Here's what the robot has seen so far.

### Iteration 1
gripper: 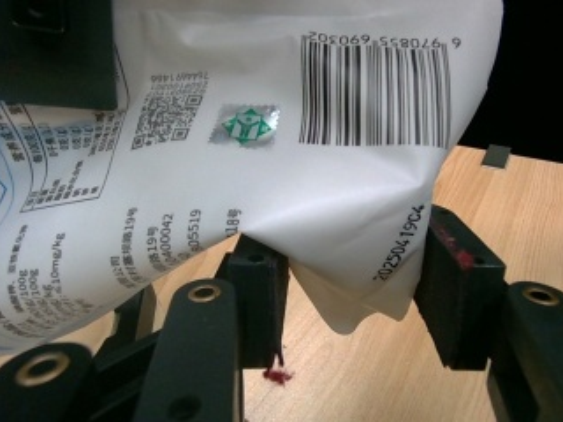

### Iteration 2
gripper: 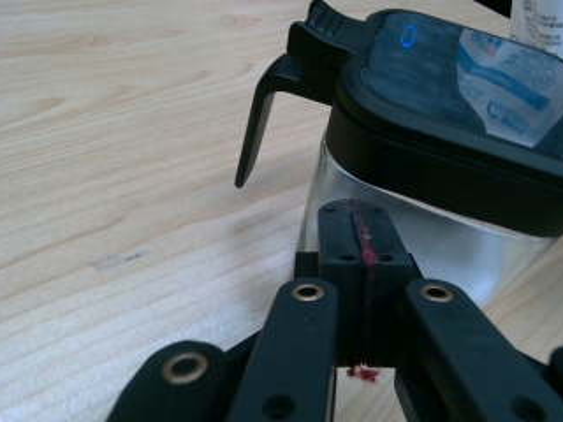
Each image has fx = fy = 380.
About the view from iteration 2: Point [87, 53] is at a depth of 24.6 centimetres.
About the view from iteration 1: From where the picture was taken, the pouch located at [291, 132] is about 7.3 centimetres away.
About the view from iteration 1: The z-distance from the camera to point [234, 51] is 7.2 centimetres.
